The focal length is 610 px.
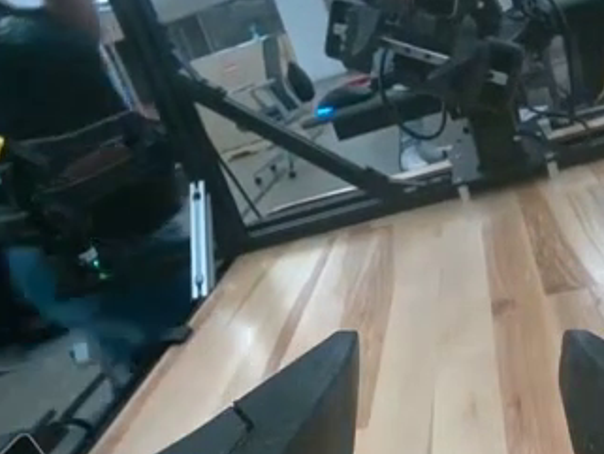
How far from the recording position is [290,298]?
0.626 meters

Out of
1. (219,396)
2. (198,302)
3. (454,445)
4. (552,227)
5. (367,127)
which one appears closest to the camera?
(454,445)

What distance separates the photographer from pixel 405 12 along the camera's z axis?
56.1 centimetres

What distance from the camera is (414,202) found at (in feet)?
2.455

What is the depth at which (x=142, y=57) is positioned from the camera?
0.750m

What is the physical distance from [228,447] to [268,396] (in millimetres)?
14

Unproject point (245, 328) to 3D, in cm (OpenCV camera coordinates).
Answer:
(-5.1, 9.7, 59.7)

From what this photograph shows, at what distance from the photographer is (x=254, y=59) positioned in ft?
16.038

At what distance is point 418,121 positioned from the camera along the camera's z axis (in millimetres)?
1255

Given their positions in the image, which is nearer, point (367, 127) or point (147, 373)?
point (147, 373)

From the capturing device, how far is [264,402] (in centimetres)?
7.6

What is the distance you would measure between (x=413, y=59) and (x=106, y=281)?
0.549m

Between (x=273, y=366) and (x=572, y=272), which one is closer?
(x=572, y=272)

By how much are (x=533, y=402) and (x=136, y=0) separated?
615 mm

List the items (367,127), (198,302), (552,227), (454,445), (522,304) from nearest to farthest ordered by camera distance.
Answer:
(454,445)
(522,304)
(552,227)
(198,302)
(367,127)

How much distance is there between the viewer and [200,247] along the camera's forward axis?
0.756 m

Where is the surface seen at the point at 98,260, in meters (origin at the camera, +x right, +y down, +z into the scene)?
(-0.280, 0.049, 0.914)

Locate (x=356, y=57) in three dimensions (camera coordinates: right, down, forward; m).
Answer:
(0.052, -0.155, 0.565)

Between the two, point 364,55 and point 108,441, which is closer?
point 108,441

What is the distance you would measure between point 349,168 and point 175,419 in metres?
0.380

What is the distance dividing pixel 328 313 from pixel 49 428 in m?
0.235

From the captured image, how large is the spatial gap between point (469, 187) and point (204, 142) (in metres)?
0.328

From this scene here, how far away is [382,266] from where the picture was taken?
618 millimetres
